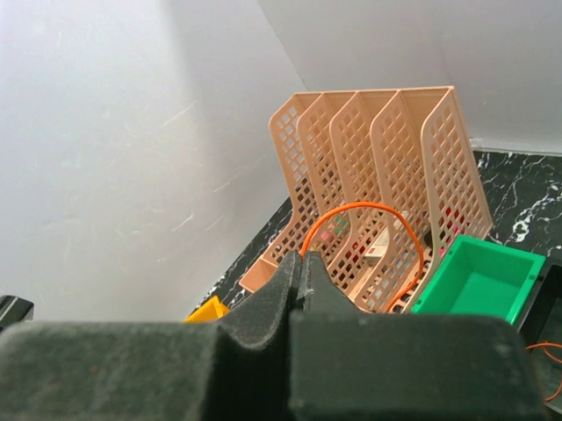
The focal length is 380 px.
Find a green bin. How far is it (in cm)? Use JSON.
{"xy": [485, 275], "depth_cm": 58.1}
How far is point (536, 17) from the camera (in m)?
0.56
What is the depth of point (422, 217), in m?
0.64
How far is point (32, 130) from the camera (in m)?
0.64
